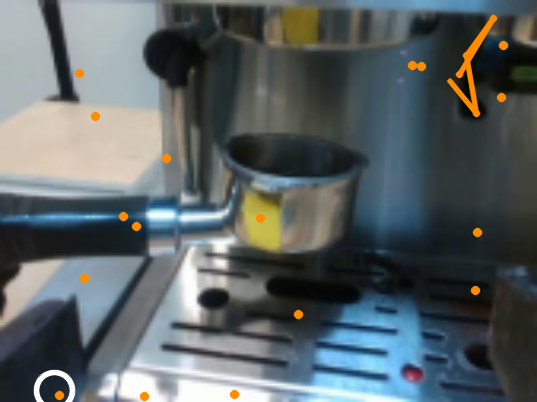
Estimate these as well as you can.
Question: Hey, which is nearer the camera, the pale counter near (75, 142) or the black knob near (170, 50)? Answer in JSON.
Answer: {"value": "black knob"}

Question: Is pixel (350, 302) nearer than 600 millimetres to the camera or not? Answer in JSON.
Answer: {"value": true}

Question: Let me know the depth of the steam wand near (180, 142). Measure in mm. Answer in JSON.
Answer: {"value_mm": 306}

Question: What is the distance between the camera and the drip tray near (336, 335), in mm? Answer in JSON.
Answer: {"value_mm": 274}

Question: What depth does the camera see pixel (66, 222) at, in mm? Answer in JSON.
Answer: {"value_mm": 212}

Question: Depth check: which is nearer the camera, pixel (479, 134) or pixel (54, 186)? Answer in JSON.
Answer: {"value": "pixel (479, 134)"}

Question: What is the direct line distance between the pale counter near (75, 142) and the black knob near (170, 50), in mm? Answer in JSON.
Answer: {"value_mm": 382}

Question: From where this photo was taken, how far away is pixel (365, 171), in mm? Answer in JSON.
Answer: {"value_mm": 307}

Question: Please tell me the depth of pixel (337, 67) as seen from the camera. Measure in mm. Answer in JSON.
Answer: {"value_mm": 279}

